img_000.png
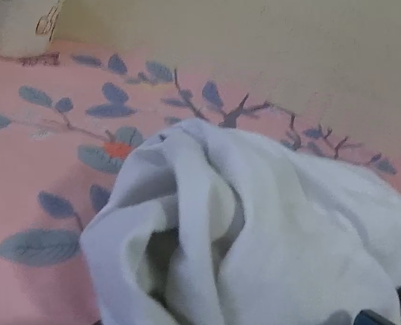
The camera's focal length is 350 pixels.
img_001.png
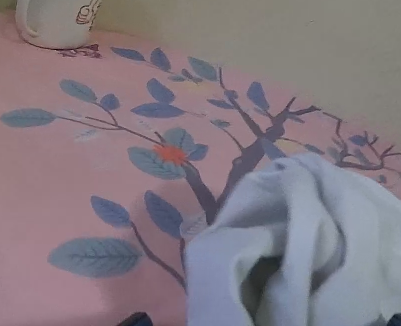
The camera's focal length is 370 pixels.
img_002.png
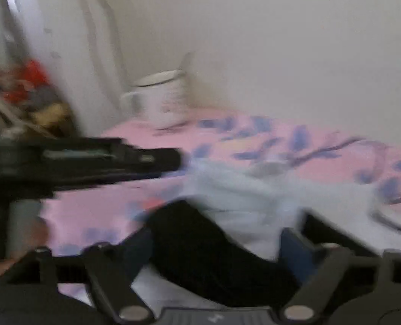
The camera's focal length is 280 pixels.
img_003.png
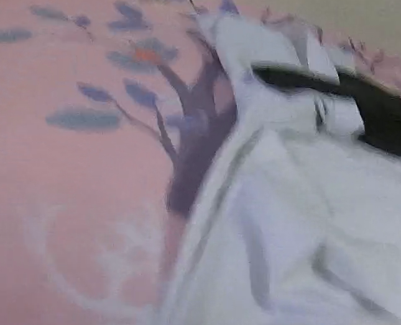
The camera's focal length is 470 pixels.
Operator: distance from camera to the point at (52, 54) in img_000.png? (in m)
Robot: 0.378 meters, roughly.
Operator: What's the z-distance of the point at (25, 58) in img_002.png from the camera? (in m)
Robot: Maybe 0.763 meters.
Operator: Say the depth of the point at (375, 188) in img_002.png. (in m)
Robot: Around 0.254 meters.
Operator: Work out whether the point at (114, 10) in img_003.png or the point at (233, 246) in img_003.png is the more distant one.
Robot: The point at (114, 10) in img_003.png, by depth.
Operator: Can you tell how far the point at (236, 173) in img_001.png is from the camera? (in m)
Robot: Estimated at 0.274 meters.
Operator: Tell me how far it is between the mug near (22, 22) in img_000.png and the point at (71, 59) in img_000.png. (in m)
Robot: approx 0.078 meters
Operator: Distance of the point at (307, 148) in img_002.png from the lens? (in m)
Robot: I'd say 0.341 meters.
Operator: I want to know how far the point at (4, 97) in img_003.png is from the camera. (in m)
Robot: 0.264 meters from the camera.
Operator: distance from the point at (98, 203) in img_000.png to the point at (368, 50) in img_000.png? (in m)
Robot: Approximately 0.385 meters.
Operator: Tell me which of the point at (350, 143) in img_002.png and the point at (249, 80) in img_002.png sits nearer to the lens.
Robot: The closer one is the point at (350, 143) in img_002.png.
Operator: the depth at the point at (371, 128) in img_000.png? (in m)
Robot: Roughly 0.466 meters.
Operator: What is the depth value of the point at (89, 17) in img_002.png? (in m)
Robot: 0.590 meters, roughly.
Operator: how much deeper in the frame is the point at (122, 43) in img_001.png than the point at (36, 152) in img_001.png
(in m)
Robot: Around 0.204 meters deeper.
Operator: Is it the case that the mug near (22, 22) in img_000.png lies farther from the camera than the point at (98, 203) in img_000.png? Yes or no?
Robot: yes
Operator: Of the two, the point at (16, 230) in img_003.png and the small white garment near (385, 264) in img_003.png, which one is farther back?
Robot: The small white garment near (385, 264) in img_003.png, it's more distant.
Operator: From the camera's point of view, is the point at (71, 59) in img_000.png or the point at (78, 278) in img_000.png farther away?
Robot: The farther one is the point at (71, 59) in img_000.png.
